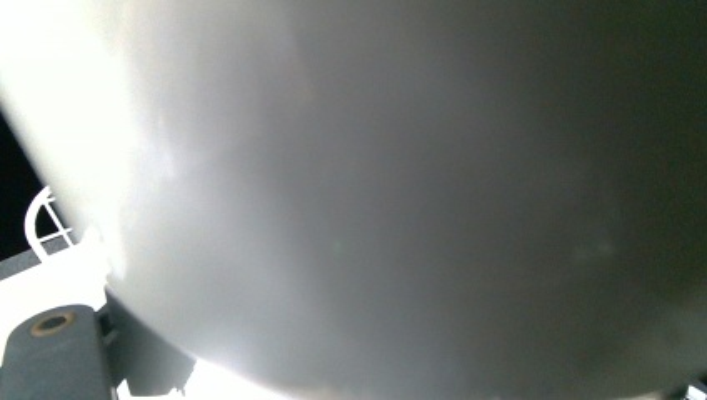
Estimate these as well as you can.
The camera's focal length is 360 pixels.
- depth at the point at column 49, row 302: 466 mm
